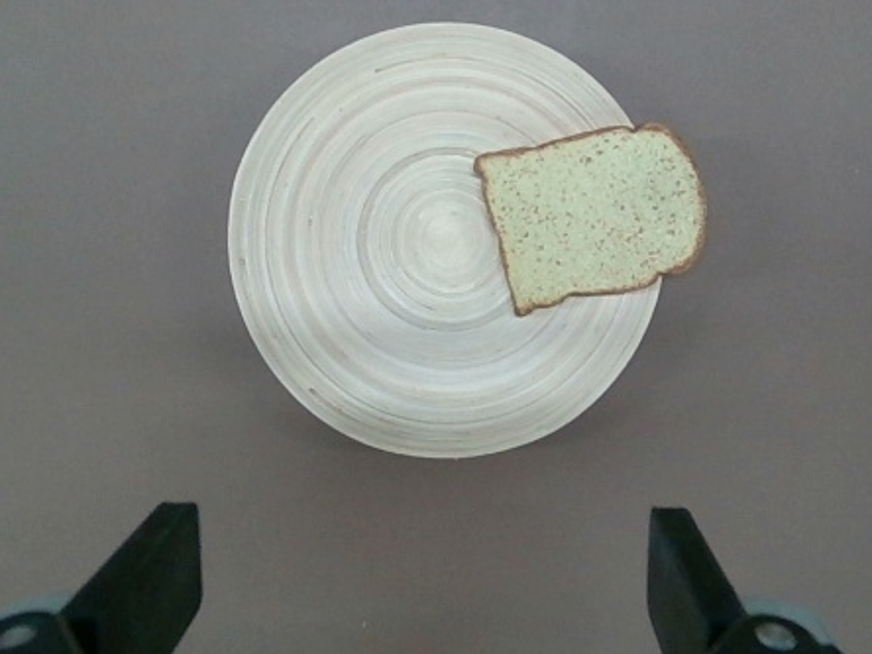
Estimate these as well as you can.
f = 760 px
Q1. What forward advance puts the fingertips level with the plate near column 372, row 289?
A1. roughly 38.2 cm

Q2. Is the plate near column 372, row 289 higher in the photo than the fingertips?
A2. yes

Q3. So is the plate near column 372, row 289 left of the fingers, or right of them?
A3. left

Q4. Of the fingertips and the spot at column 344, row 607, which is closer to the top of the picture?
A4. the fingertips

